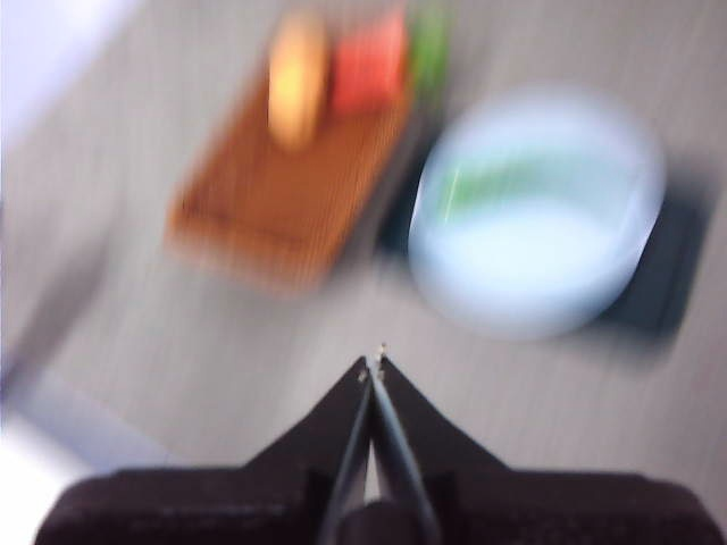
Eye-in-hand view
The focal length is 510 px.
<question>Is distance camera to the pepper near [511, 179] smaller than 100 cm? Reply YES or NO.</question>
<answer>YES</answer>
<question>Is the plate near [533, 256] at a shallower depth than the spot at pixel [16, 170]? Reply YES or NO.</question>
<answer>YES</answer>
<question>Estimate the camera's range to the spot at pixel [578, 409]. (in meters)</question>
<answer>0.389 m</answer>
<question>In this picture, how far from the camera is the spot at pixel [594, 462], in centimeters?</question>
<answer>36.9 cm</answer>
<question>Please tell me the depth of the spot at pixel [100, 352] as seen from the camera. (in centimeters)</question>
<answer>53.7 cm</answer>
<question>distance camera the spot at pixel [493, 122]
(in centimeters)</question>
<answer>50.5 cm</answer>
